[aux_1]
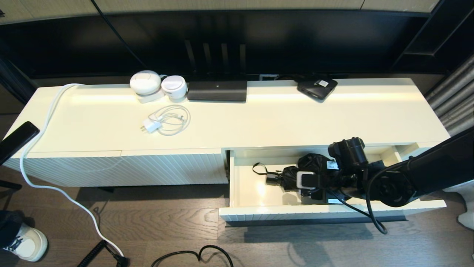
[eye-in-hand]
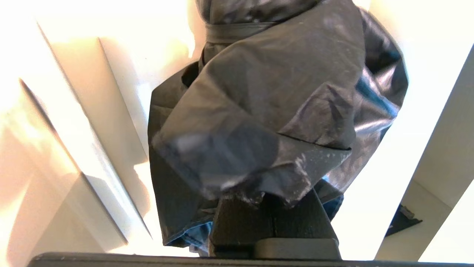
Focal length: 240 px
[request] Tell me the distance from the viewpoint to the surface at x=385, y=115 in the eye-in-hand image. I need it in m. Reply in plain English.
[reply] Roughly 0.121 metres.
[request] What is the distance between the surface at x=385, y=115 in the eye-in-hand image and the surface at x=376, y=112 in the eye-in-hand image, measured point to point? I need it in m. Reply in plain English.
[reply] Roughly 0.007 metres.
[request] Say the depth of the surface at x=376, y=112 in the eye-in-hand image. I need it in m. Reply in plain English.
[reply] Close to 0.119 metres.
